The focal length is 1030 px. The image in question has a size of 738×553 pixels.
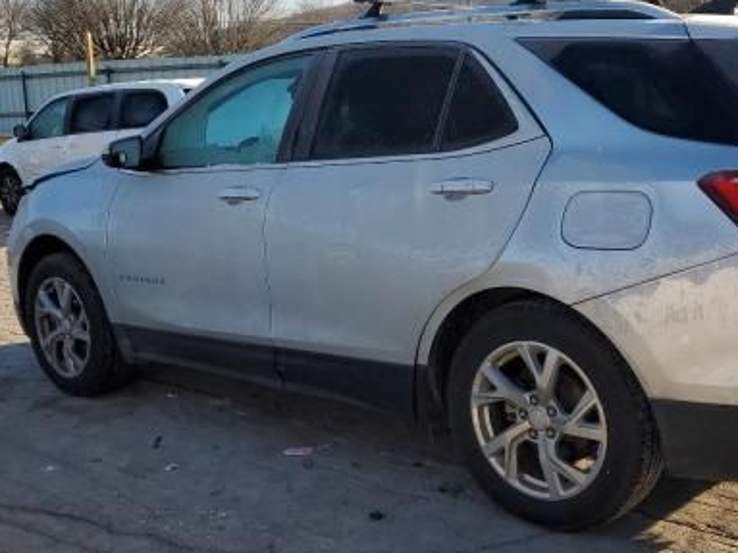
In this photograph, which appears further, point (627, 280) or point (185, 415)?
point (185, 415)

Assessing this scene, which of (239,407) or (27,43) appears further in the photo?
(27,43)

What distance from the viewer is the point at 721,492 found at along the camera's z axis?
392cm

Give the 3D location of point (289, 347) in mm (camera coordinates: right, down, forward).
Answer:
(-333, 303, 4429)

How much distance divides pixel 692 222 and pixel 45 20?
69945 millimetres

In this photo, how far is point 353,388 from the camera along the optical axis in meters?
4.22

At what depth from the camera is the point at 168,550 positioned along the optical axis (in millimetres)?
3759

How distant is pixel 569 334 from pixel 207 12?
64.0 m

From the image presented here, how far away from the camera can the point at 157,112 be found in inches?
496

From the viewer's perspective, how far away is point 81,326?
5.59 m

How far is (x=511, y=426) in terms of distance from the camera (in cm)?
370

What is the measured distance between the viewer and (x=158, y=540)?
3.85 m

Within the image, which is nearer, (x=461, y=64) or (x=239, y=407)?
(x=461, y=64)

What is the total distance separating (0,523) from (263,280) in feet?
4.61

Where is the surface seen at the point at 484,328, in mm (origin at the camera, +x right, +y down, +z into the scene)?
(415, 186, 3687)

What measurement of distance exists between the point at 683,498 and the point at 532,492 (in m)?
0.66

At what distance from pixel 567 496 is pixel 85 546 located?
1.75 meters

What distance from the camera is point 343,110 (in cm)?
427

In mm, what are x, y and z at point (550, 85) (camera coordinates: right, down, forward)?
(635, -669, 3600)

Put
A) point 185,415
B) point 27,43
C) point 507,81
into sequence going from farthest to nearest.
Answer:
point 27,43 > point 185,415 > point 507,81

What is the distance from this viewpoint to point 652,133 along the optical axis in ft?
10.8

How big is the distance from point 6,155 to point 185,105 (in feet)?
35.3

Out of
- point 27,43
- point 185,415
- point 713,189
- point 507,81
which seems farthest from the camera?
point 27,43
